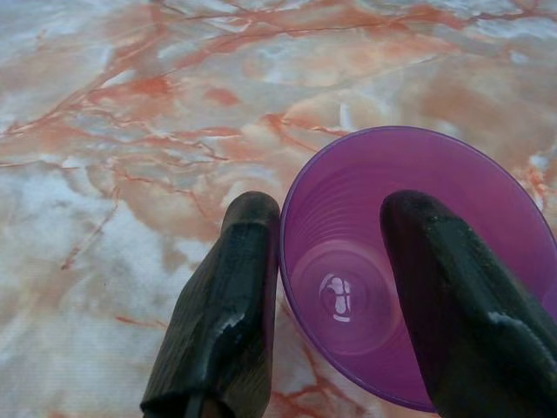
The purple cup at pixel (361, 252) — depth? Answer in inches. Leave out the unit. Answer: 6.3
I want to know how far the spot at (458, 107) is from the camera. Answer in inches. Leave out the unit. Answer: 10.9
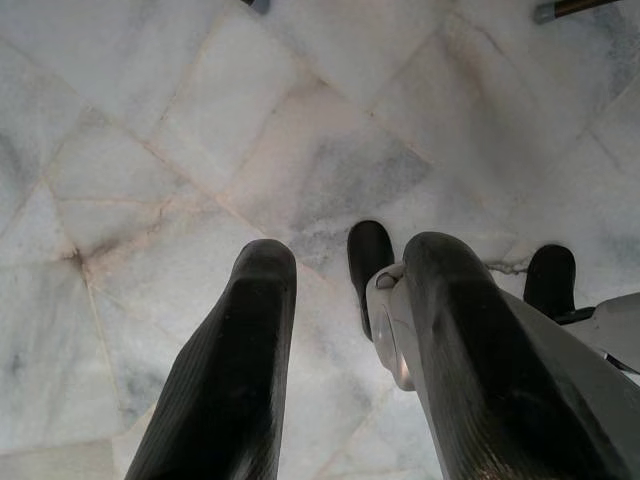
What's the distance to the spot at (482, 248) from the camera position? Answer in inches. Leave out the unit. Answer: 25.6
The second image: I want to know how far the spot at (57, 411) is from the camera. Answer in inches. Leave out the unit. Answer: 27.3
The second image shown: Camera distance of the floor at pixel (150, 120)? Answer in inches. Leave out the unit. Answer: 25.5
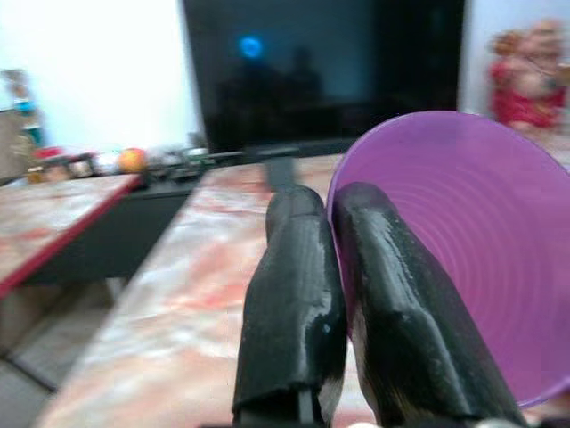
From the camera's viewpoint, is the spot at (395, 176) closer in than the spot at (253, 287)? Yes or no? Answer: No.
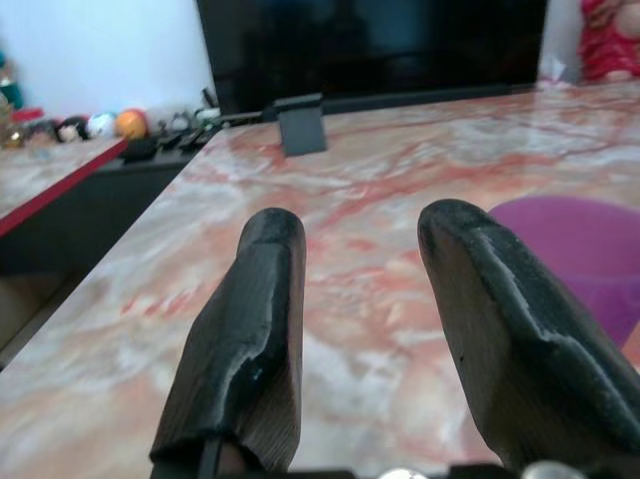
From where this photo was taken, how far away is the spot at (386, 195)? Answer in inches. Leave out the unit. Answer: 17.7
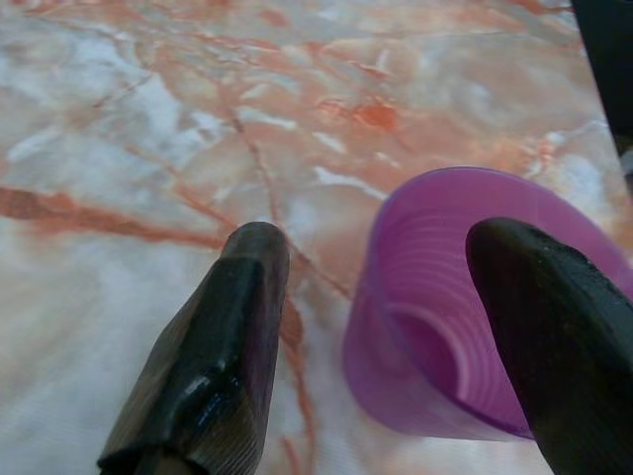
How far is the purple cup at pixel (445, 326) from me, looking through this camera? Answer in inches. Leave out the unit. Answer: 7.1
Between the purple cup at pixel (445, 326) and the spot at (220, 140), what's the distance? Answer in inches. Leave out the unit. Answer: 6.2
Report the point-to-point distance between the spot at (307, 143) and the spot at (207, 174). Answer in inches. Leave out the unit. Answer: 2.5
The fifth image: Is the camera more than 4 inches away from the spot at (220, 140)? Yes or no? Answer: Yes.
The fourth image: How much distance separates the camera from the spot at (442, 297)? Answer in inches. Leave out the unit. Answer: 3.7
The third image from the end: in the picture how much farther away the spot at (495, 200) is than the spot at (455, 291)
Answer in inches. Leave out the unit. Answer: 2.3
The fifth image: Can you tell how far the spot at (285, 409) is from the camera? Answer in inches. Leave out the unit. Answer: 6.1
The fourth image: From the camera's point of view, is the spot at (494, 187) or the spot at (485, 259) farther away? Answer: spot at (494, 187)
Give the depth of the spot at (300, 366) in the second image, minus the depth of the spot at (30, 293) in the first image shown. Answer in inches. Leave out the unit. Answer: 19.8
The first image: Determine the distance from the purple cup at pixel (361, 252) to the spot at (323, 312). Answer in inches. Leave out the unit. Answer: 1.3
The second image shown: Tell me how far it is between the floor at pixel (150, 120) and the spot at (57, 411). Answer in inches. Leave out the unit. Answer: 20.4
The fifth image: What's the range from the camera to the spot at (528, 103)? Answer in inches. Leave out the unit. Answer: 12.0
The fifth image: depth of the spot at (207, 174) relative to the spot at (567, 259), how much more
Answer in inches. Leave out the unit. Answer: 5.7
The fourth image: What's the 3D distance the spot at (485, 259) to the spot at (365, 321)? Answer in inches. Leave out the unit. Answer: 8.3
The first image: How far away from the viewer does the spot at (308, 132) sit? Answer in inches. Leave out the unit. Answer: 9.8
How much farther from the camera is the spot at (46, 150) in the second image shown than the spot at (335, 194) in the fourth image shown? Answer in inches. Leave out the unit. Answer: 7.3
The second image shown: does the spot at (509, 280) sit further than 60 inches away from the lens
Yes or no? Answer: No.
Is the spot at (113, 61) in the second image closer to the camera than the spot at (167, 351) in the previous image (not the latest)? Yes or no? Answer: No.
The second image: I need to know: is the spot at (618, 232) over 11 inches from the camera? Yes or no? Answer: Yes.
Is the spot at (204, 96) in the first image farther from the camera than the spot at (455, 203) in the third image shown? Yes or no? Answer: Yes.
